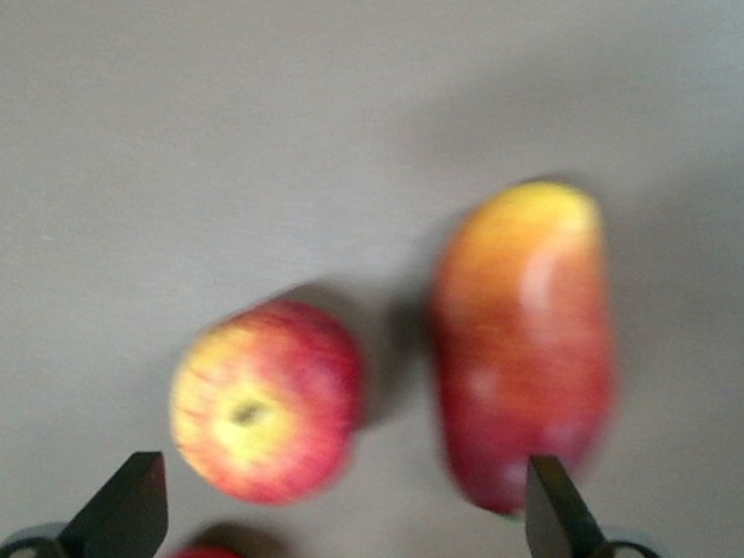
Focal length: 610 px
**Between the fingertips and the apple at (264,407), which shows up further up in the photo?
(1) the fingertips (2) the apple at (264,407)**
2

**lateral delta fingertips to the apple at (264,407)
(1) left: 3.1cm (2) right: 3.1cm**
1

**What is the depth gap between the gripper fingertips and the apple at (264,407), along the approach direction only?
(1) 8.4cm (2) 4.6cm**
2

